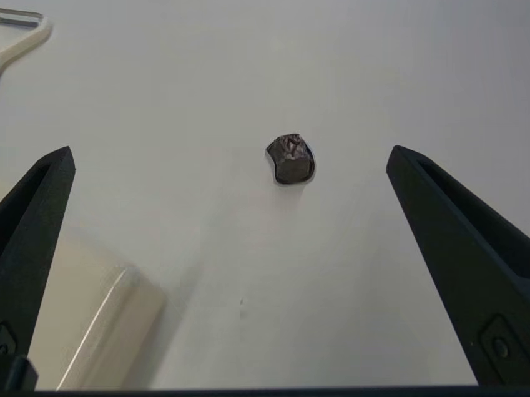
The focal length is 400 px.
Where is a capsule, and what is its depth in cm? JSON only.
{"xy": [291, 159], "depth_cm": 25.0}
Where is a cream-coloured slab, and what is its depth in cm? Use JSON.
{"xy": [79, 306], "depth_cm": 16.4}
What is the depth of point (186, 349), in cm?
24.0
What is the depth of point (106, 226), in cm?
27.4
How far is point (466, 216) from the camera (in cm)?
9.1
